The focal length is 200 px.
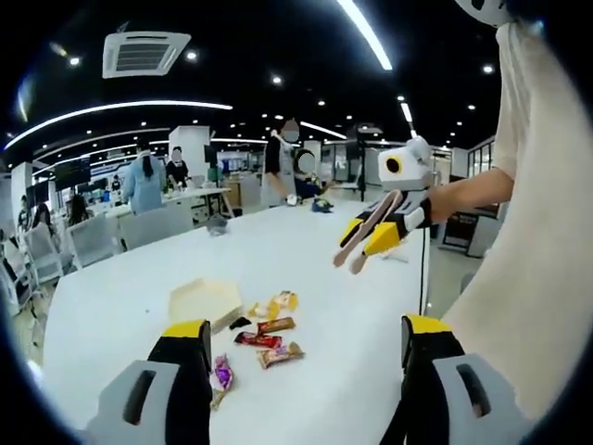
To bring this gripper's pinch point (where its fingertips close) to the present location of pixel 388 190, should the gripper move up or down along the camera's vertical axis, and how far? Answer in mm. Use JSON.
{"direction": "up", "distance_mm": 103}

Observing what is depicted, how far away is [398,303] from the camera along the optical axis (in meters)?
0.465

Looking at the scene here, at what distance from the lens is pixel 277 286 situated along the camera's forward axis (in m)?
0.568

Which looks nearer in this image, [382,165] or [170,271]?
[382,165]

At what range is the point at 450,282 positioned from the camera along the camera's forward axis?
5.557 feet

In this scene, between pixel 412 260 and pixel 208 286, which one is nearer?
pixel 208 286

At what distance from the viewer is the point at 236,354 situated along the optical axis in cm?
32.0

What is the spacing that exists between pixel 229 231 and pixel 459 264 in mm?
2761

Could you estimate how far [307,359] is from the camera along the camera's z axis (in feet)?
1.049

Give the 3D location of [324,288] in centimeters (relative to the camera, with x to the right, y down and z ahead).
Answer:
(6.7, 17.5, 55.3)

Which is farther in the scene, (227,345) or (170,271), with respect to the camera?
(170,271)

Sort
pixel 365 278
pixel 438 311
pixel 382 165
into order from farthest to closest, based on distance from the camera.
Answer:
pixel 438 311 > pixel 365 278 > pixel 382 165

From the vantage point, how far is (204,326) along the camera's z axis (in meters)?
0.090

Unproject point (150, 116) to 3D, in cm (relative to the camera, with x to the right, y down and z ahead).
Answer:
(-391.1, -290.8, 329.4)

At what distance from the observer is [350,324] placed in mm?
408

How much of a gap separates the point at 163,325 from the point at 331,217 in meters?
1.135

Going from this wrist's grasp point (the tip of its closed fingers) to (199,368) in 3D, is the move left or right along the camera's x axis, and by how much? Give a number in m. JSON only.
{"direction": "left", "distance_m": 0.041}

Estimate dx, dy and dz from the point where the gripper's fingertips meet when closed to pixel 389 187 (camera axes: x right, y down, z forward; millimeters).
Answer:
(123, -107, 122)

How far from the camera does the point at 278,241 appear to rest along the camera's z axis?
90.2 centimetres

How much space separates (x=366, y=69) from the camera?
7.818 feet

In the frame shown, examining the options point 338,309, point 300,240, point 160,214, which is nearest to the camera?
point 338,309

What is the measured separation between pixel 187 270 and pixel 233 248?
0.238 meters

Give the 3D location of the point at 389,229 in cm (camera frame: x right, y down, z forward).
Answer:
(9.1, 0.1, 18.9)

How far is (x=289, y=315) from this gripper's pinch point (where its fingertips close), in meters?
0.359

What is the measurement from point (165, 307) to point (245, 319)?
0.246 metres

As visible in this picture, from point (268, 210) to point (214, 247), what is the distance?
2.320 feet

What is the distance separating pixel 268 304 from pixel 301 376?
0.229 metres
